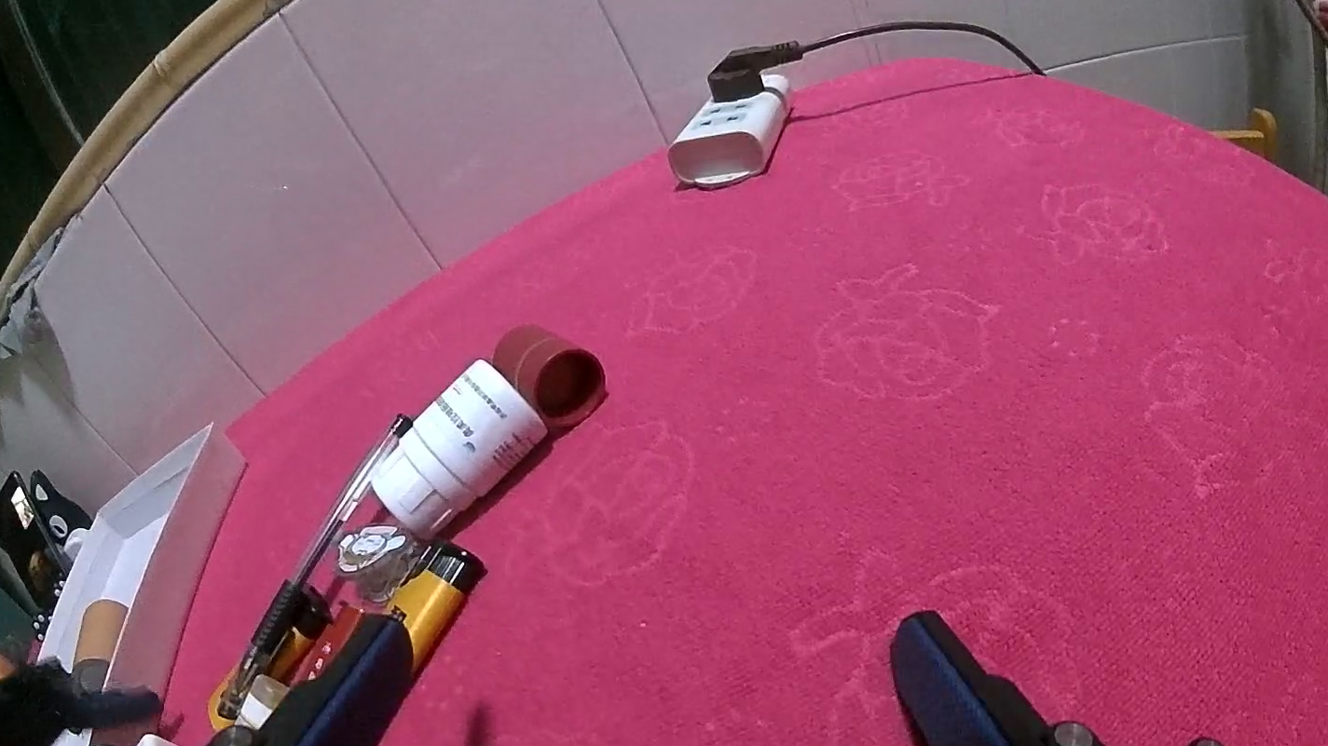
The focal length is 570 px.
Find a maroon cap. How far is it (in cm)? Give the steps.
Position in the image: (556, 376)
Edge pixels: (522, 395), (579, 347)
Span in pixels = √((579 − 522)² + (395 − 347)²) = 75 px
Physical span ≈ 2.6 cm
Depth = focal length × physical span / span in pixels = 570 × 2.6 / 75 = 19.8 cm
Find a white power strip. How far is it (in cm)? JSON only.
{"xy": [731, 131], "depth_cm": 27.4}
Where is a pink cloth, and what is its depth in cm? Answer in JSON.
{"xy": [938, 397], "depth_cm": 14.5}
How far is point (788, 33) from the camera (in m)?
0.346
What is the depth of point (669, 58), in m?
0.344
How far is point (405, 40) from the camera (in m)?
0.288
